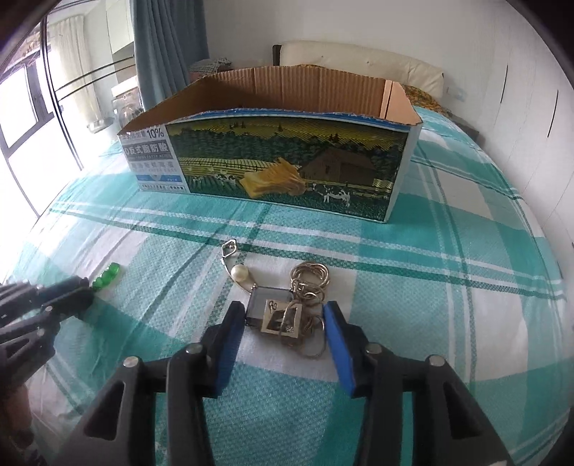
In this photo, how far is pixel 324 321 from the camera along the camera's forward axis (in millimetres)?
120

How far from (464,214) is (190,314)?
0.27m

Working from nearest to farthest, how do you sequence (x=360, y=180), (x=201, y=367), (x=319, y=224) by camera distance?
1. (x=201, y=367)
2. (x=360, y=180)
3. (x=319, y=224)

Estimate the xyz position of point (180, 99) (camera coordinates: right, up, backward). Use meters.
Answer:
(-0.152, 0.221, -0.248)

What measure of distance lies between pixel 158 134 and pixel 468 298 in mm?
289

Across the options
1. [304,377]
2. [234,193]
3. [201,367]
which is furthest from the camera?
[234,193]

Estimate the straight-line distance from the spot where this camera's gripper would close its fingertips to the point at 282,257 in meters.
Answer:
0.04

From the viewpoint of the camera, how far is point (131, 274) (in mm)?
150

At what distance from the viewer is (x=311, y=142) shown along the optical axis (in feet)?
0.44

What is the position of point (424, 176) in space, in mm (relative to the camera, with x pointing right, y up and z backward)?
(170, 86, -216)

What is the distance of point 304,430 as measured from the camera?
84 mm

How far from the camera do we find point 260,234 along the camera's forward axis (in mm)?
169

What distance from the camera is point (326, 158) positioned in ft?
0.46

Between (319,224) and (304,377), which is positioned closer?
(304,377)

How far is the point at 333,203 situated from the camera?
0.17 metres

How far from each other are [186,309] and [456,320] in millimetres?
186

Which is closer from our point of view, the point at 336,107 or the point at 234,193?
the point at 234,193

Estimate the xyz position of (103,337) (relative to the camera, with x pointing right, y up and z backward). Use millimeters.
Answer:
(-135, -67, -114)

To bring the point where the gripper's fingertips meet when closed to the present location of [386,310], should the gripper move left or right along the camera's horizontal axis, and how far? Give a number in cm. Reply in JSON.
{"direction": "right", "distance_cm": 6.5}

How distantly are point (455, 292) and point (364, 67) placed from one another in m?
2.27

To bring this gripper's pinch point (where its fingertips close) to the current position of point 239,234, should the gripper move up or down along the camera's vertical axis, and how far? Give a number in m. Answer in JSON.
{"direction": "up", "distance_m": 0.047}

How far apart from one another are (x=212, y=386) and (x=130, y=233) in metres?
0.18

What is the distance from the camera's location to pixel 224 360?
0.248ft

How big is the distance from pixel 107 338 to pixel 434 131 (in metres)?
0.58

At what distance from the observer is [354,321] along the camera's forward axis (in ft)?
0.40

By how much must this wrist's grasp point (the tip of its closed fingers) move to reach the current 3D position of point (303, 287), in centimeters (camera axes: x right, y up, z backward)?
(1.2, 1.2, -0.6)

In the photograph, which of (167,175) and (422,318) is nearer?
(422,318)
